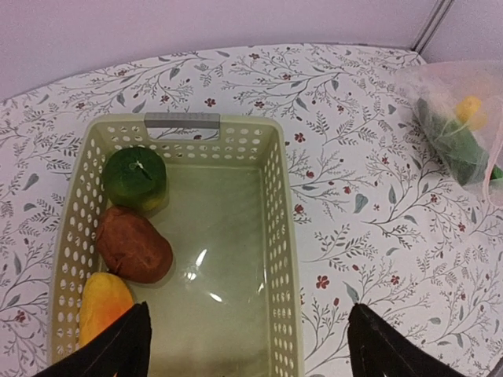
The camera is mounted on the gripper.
Measured at the fingertips, my distance to the basket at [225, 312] is 185 millimetres.
